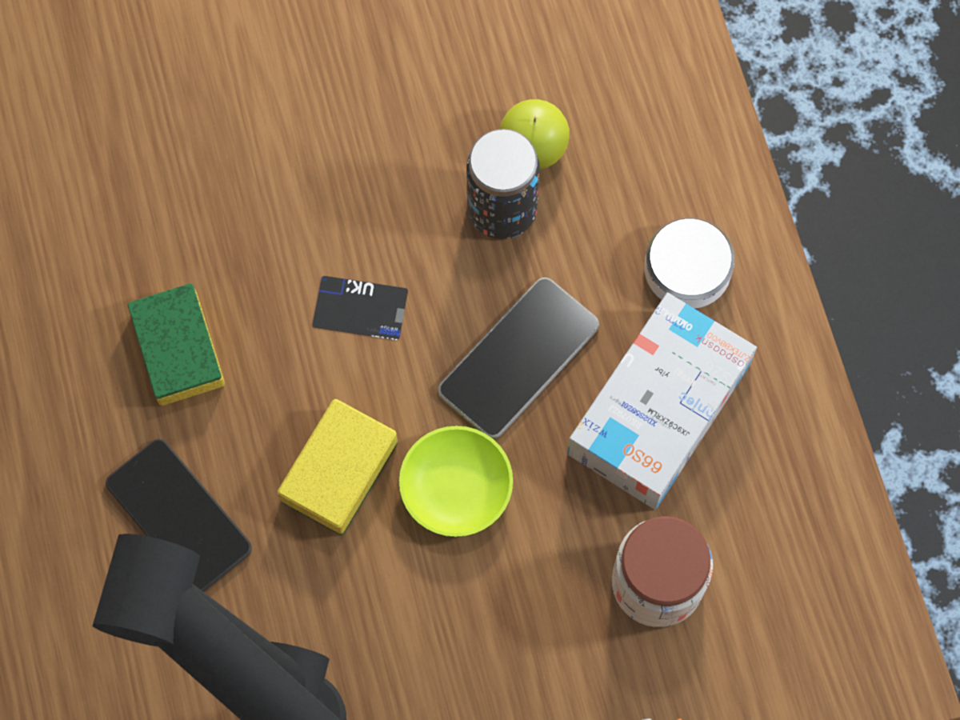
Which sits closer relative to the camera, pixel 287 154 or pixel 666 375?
pixel 666 375

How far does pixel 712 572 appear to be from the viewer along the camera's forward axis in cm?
193.0

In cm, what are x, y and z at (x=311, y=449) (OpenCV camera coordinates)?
(-15.7, 8.3, 193.1)

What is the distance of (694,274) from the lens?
198.4cm

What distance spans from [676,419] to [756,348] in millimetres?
104

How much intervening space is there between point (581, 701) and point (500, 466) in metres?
0.231

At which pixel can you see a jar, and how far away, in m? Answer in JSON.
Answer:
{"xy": [662, 571], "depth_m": 1.828}

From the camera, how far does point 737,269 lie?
2.022m

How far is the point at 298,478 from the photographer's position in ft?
6.308

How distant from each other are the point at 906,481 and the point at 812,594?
2.814 ft

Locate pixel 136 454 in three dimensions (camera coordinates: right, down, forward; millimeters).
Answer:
(-325, 89, 1960)

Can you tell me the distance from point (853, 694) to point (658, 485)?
0.262m

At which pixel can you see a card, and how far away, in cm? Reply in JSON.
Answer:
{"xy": [360, 307], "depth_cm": 201.1}

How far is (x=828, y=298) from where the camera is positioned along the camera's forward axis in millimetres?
2819

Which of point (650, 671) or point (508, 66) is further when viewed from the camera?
point (508, 66)

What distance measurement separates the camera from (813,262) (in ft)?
9.300

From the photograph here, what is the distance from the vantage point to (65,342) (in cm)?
200.2

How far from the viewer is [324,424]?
6.360 feet
